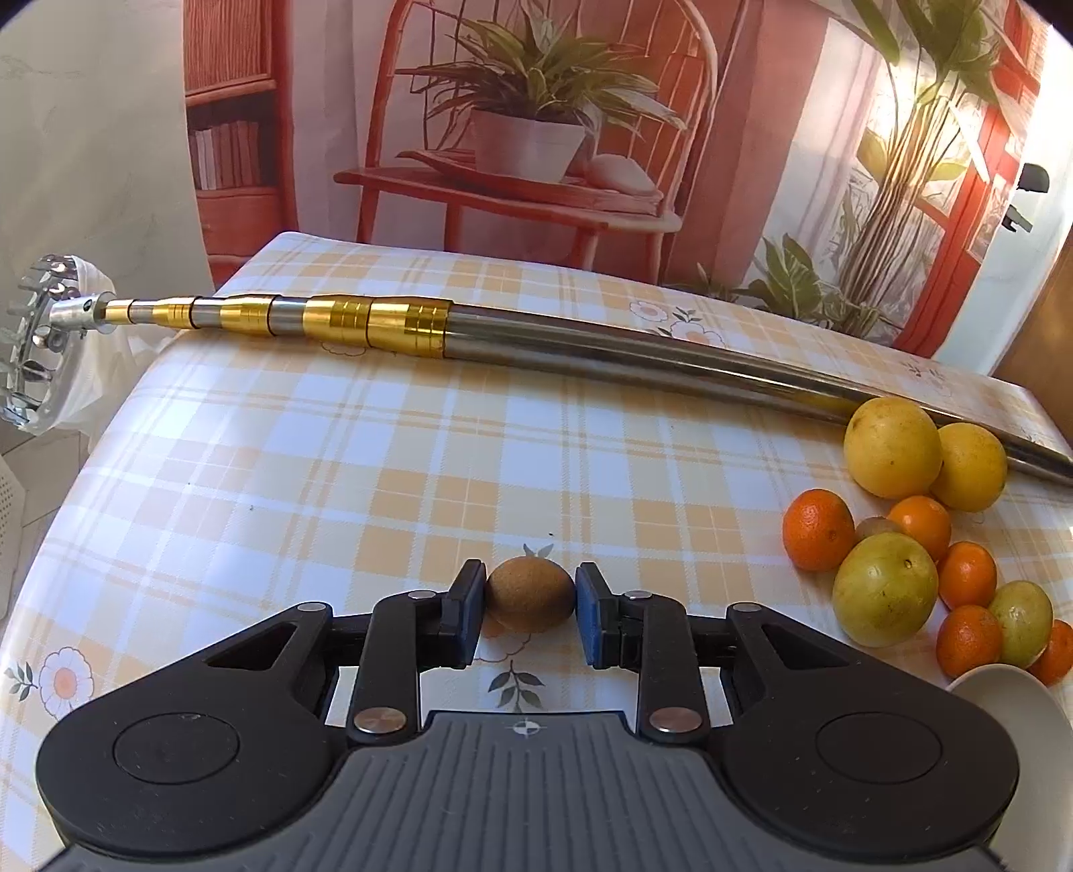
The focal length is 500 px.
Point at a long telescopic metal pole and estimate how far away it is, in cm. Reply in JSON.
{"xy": [603, 348], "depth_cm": 24.5}
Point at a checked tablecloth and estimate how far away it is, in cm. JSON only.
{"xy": [334, 470], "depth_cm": 19.6}
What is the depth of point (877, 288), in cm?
57.4
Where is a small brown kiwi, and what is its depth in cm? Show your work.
Position in the image: (530, 593)
Endpoints: (529, 556), (529, 632)
Size in pixels = 632 - 556 = 76 px
True size ≈ 2.2 cm
Depth = focal length * true size / size in pixels = 500 * 2.2 / 76 = 14.5 cm
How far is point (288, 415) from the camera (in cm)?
21.3
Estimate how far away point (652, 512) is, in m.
0.204
